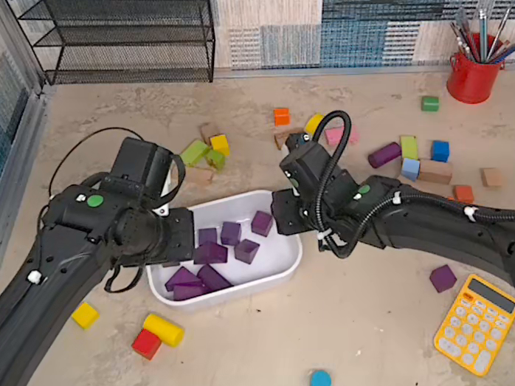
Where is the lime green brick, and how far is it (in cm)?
(195, 151), 108.8 cm
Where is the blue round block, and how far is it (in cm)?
(321, 382), 81.3 cm
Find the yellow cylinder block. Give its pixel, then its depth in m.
(173, 335), 0.855 m
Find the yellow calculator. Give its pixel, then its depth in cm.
(474, 331), 86.2 cm
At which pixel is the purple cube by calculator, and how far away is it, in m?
(444, 282), 0.915 m
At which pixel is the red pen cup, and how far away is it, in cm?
(471, 83), 116.8 cm
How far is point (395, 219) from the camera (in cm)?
63.4
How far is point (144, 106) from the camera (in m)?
1.181
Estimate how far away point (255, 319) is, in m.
0.893
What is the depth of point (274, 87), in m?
1.213
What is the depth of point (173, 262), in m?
0.711
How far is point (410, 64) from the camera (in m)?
1.272
